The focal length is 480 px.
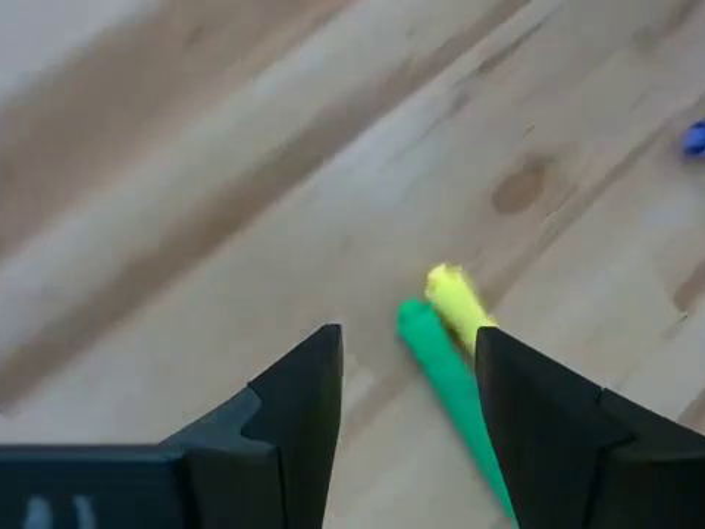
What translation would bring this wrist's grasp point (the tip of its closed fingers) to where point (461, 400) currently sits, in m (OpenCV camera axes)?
(0.033, 0.039, 0.098)

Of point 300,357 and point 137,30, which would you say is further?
point 137,30

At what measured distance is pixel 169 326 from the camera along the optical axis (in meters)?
0.19

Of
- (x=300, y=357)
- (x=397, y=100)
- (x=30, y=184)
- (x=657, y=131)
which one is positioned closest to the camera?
(x=300, y=357)

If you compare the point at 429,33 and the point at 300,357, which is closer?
the point at 300,357

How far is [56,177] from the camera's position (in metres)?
0.18

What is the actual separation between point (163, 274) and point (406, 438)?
0.13 meters

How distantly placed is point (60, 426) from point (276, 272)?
10.1 cm

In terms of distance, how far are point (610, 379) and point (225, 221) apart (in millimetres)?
205

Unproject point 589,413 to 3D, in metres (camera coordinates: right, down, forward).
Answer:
(0.034, 0.021, 0.065)

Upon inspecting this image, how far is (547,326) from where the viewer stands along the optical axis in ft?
0.75

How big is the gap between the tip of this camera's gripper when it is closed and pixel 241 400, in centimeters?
5.0

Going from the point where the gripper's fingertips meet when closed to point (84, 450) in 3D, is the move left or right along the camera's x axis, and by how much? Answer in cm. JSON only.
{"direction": "left", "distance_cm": 3.5}

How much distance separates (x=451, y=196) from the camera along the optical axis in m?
0.21

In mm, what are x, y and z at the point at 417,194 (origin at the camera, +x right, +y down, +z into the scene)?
(29, -31, 211)

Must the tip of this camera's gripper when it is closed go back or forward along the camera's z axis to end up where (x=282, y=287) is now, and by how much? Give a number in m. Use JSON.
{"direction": "forward", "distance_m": 0.092}

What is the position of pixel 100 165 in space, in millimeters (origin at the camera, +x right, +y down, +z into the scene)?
(-95, -37, 184)

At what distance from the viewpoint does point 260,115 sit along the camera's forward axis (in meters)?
0.20

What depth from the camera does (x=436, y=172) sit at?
0.695 feet

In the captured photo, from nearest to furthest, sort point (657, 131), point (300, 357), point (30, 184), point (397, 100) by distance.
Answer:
point (300, 357), point (30, 184), point (397, 100), point (657, 131)

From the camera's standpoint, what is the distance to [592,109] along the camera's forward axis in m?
0.23

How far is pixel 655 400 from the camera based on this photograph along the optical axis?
0.25m

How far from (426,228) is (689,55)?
0.17 m

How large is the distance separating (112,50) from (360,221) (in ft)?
0.38

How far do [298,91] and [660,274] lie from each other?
20.3 cm

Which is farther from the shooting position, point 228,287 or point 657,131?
point 657,131

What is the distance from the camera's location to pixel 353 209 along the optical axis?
20.5cm
